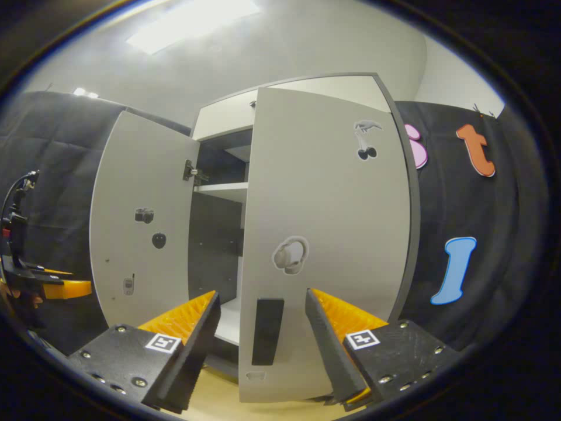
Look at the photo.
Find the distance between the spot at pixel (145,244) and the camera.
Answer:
31.7 cm.
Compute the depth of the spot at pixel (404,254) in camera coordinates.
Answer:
22.5 cm.
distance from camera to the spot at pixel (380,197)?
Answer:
22.8 cm.
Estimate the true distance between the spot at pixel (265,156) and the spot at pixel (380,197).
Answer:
16.3 cm.
